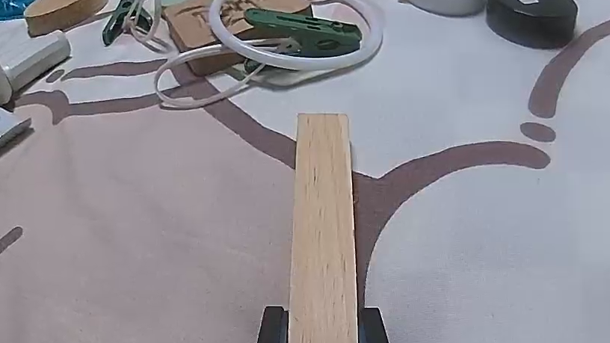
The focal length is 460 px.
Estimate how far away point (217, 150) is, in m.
0.160
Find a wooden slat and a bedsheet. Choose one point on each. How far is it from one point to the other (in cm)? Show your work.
Wooden slat: pixel (323, 261), depth: about 11.8 cm
Bedsheet: pixel (542, 216), depth: about 12.9 cm
Offset in the image plane: about 6.8 cm
Depth offset = 12.9 - 11.8 = 1.1 cm
Straight-line distance = sqrt(offset in the image plane^2 + depth offset^2) = sqrt(6.8^2 + 1.1^2) = 6.9 cm
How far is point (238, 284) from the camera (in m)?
0.122
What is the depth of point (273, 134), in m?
0.163
